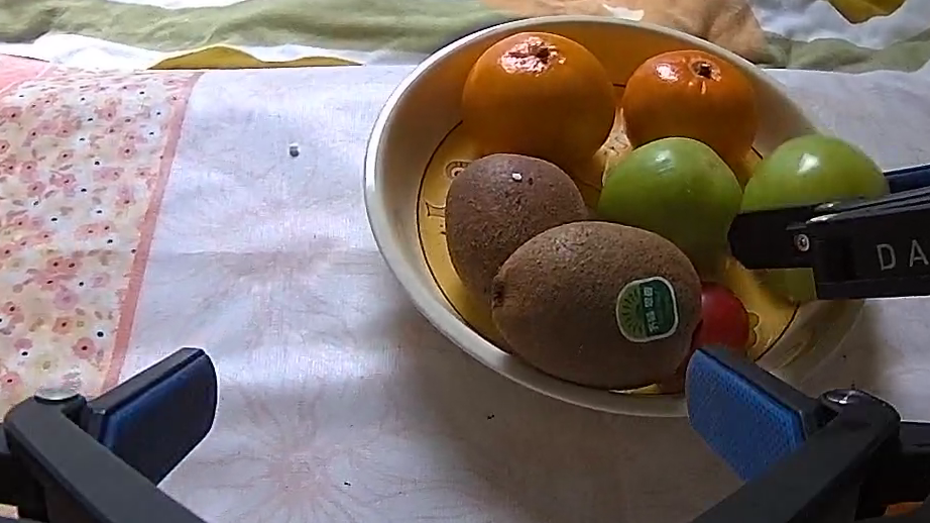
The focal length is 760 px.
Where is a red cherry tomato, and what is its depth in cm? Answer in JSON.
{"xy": [722, 323], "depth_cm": 23.9}
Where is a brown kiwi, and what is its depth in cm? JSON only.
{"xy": [599, 305], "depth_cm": 20.6}
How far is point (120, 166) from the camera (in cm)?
31.9
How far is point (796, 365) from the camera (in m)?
0.229
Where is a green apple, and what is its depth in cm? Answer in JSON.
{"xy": [677, 191], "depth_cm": 25.3}
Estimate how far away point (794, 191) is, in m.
0.225
